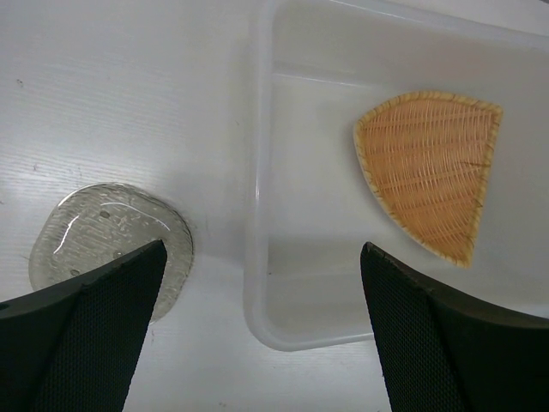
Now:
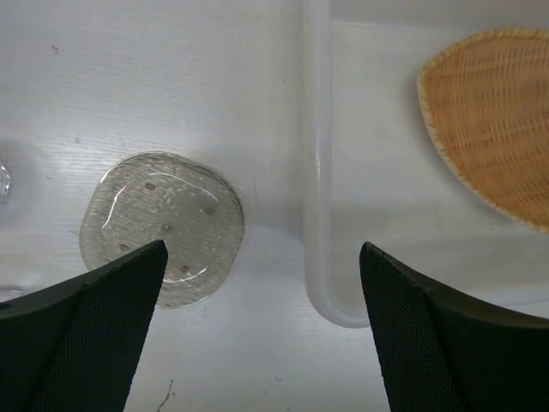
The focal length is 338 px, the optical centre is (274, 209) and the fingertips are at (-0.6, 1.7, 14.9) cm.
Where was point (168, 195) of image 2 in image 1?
[122, 223]
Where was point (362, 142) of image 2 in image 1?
[305, 182]
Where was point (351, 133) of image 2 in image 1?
[295, 173]
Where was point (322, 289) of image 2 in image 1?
[257, 310]
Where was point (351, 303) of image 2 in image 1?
[284, 328]
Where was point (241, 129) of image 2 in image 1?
[195, 164]
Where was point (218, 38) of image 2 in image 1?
[177, 82]
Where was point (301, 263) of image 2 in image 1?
[241, 288]
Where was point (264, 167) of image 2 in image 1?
[216, 199]
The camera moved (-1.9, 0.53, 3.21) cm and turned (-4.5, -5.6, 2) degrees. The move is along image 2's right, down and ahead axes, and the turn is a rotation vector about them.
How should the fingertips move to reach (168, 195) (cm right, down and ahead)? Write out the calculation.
In image 1: (122, 223)
Lens distortion: small
Corrected for the turn = (122, 223) rotated by (4.5, 5.6, -2) degrees = (160, 201)
Shift in x = 160 - 168 = -8 px, too small to triangulate
Estimated depth ~ 33.3 cm
Right of the camera = (x - centre x) * depth / focal length = (168 - 274) * 33.3 / 338 = -10.4 cm
Down from the camera = (y - centre y) * depth / focal length = (195 - 209) * 33.3 / 338 = -1.4 cm
Offset = (right, down, depth) - fingertips = (-10.4, -1.4, 33.3) - (-0.6, 1.7, 14.9) = (-9.8, -3.1, 18.4) cm
Between the fingers? no
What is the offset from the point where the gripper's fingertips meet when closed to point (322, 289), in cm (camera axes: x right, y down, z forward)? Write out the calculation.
In image 1: (257, 310)
Lens distortion: small
Corrected for the turn = (257, 310) rotated by (4.5, 5.6, -2) degrees = (293, 282)
Shift in x = 293 - 322 = -29 px
Pixels from centre = 293 - 274 = 19 px
Depth = (focal length * move right - pixels from centre * move ahead) / shift = (338 * (-1.9) - 19 * 3.21) / (-29) = (-642.2 - 60.99) / (-29) = -703.19 / (-29) = 24.2 cm
Right of the camera = (x - centre x) * depth / focal length = (322 - 274) * 24.2 / 338 = 3.4 cm
Down from the camera = (y - centre y) * depth / focal length = (289 - 209) * 24.2 / 338 = 5.7 cm
Offset = (right, down, depth) - fingertips = (3.4, 5.7, 24.2) - (-0.6, 1.7, 14.9) = (4.0, 4.0, 9.3) cm
Between the fingers? no
